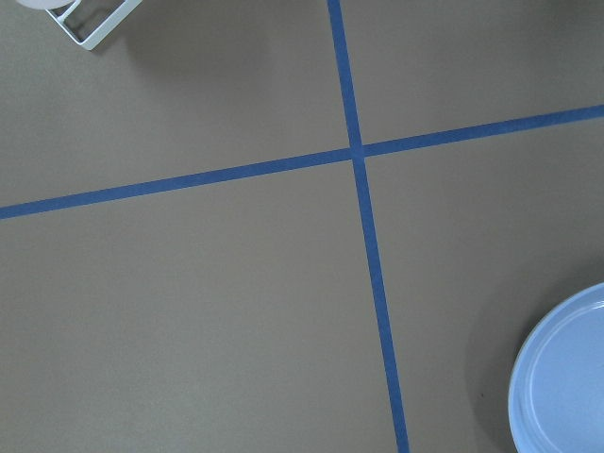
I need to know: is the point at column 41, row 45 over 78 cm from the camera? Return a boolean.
False
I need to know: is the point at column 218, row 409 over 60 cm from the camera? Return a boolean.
False
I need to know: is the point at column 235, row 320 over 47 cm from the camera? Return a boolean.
False
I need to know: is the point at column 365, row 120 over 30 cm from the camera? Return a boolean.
True
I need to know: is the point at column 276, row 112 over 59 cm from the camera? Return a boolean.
False
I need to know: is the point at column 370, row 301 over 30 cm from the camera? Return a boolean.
True
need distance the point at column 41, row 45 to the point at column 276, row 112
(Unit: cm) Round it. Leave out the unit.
20
